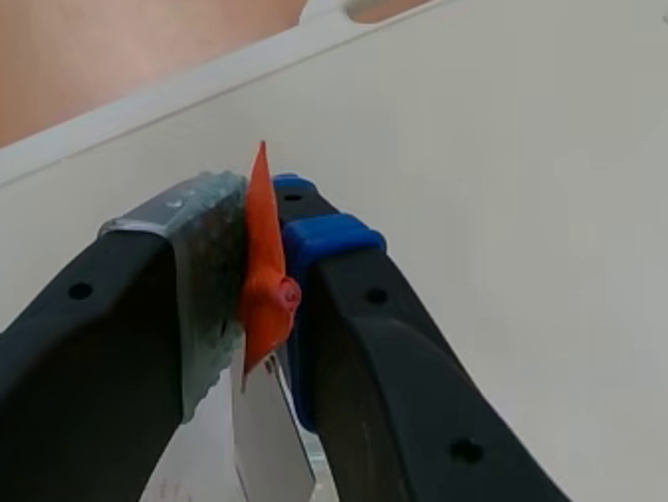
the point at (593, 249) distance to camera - 288 mm
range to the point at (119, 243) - 100 mm
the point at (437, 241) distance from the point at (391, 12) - 121 mm
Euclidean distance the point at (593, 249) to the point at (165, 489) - 174 mm
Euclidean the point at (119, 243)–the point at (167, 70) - 543 mm
